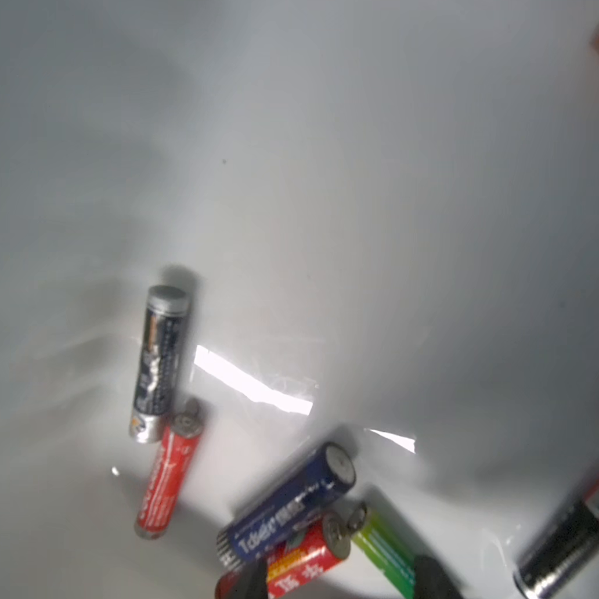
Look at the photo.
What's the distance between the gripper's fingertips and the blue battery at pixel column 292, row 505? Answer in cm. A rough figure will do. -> Around 2 cm, I'd say.
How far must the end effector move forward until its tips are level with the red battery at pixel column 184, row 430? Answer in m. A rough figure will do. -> About 0.03 m, forward only.
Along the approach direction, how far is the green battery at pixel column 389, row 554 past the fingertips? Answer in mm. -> Around 15 mm forward.
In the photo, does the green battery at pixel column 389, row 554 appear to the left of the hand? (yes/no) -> No.
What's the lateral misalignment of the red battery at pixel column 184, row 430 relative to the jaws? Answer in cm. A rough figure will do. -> Just about 4 cm left.
